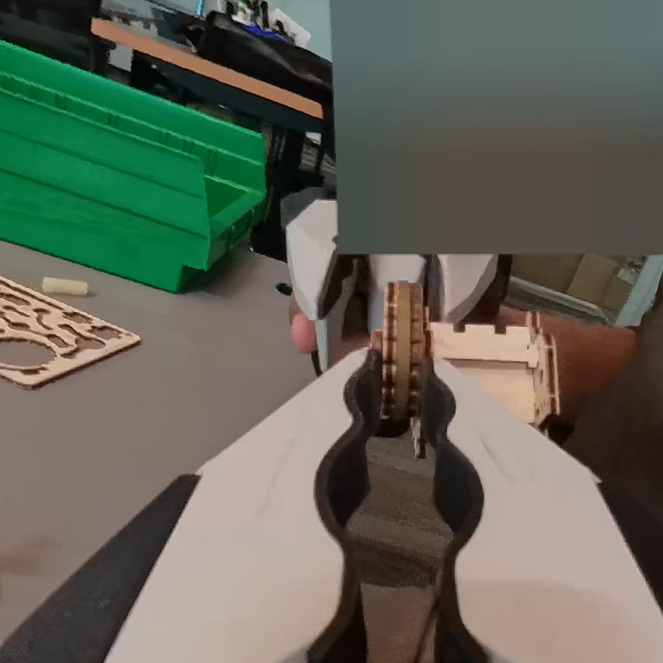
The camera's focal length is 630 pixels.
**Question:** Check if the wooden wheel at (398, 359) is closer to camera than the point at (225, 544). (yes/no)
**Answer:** no

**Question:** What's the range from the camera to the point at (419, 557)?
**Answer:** 1371 millimeters

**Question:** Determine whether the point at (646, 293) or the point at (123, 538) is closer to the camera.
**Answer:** the point at (123, 538)

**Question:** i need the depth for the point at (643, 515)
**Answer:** 80 millimeters

